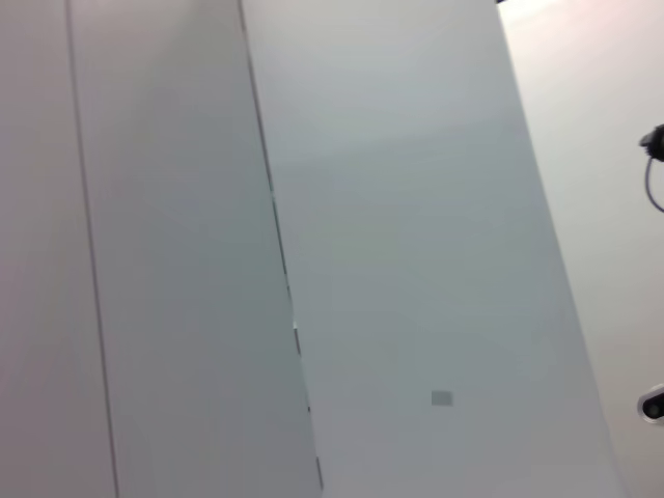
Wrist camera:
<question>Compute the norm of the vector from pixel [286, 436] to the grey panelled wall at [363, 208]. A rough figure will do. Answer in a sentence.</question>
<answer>Pixel [286, 436] and the grey panelled wall at [363, 208] sit about 356 millimetres from each other.</answer>
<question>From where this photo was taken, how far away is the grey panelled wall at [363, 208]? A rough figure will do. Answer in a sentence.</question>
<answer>The grey panelled wall at [363, 208] lies at roughly 974 millimetres from the camera.</answer>
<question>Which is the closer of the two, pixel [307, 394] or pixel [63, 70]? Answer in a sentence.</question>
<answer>In this photo, of pixel [307, 394] and pixel [63, 70], the one closer to the camera is pixel [63, 70].</answer>
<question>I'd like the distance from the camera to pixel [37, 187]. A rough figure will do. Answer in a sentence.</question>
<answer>The estimated depth of pixel [37, 187] from the camera is 589 millimetres.</answer>
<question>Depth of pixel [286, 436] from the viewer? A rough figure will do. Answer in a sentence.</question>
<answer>From the viewpoint of this photo, pixel [286, 436] is 880 millimetres away.</answer>
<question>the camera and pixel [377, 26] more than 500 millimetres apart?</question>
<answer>Yes.</answer>
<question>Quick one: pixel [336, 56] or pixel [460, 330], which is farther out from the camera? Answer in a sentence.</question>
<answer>Of pixel [460, 330] and pixel [336, 56], the one sitting further away is pixel [336, 56].</answer>
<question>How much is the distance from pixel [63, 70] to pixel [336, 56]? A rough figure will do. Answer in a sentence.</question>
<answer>Taking depth into account, pixel [63, 70] and pixel [336, 56] are 488 millimetres apart.</answer>
